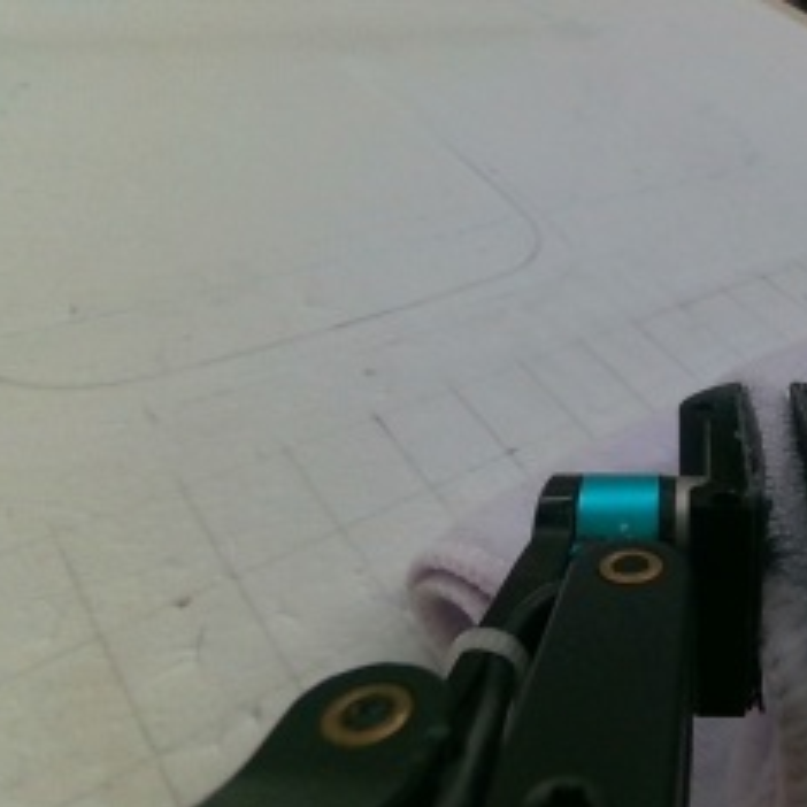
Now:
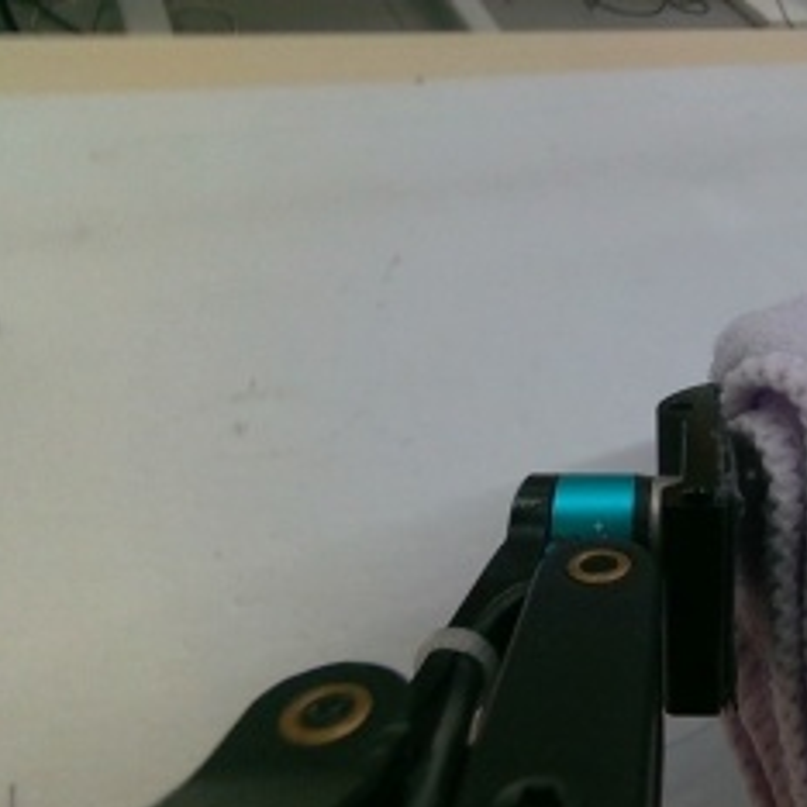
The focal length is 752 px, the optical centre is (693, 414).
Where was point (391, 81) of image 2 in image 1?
out of view
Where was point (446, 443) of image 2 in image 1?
[66, 195]
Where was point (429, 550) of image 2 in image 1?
[40, 254]
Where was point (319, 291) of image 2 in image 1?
out of view
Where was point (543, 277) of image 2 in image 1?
[180, 104]
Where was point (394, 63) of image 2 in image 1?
out of view
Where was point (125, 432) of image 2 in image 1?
out of view
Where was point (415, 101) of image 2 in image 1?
out of view
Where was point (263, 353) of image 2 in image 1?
out of view
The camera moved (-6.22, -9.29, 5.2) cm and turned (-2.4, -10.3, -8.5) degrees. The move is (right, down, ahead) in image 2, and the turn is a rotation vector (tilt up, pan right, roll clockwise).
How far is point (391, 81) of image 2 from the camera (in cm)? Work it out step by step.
Match in image 1: out of view, so can't triangulate
Depth ≈ 25.4 cm
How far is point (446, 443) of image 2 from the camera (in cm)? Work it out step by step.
Match in image 1: (66, 195)
Lens distortion: too large to triangulate
Depth ≈ 16.4 cm
